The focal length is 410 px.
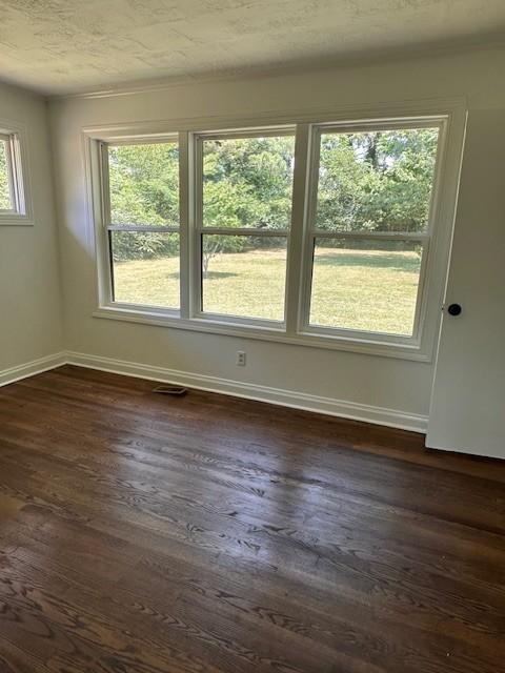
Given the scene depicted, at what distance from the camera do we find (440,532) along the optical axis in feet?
6.40

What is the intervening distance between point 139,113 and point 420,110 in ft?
6.98

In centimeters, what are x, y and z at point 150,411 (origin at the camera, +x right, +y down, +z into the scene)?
(-78, 58, 317)

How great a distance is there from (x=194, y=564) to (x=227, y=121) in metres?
2.86

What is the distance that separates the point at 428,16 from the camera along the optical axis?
81.9 inches

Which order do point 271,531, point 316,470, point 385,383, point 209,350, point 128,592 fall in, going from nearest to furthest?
point 128,592 → point 271,531 → point 316,470 → point 385,383 → point 209,350

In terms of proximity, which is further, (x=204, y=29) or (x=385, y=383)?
(x=385, y=383)

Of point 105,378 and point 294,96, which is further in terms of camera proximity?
point 105,378

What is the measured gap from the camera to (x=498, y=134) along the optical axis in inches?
89.0

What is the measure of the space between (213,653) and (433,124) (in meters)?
3.00

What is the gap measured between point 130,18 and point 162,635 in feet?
9.22

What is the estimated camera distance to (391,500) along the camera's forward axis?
2.19 meters

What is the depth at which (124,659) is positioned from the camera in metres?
1.34

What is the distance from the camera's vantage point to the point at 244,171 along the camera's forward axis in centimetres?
317

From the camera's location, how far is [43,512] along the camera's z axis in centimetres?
201

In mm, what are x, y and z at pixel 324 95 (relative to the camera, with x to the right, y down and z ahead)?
(483, -1617, 2758)

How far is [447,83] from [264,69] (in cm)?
118

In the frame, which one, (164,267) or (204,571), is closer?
(204,571)

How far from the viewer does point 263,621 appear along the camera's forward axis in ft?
4.86

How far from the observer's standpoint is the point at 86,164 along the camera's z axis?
11.9 feet

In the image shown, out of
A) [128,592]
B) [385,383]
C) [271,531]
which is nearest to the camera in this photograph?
[128,592]

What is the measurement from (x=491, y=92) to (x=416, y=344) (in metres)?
1.58

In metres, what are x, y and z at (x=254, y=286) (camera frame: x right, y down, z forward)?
(0.01, -0.41, 3.35)
